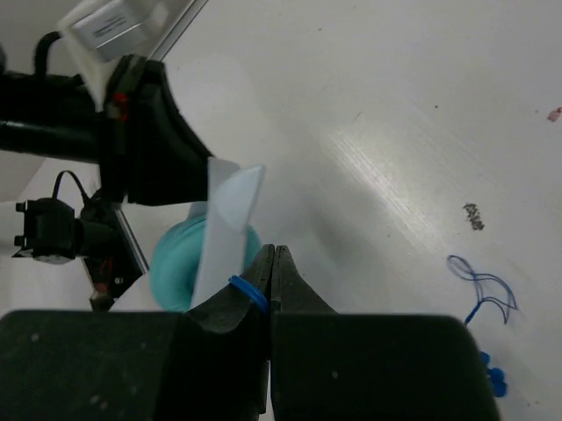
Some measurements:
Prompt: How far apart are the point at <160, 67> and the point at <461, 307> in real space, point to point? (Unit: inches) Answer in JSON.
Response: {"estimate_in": 13.3}

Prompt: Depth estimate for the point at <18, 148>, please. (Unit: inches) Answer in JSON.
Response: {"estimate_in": 9.2}

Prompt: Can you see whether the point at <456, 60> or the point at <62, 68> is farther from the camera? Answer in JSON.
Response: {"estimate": "point at <62, 68>"}

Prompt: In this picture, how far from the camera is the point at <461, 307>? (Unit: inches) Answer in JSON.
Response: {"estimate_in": 13.0}

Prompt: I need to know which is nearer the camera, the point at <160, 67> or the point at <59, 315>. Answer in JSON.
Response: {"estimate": "point at <59, 315>"}

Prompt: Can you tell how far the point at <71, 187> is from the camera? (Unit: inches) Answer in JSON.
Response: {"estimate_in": 26.6}

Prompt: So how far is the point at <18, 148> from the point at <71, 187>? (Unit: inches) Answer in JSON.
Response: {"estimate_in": 20.0}

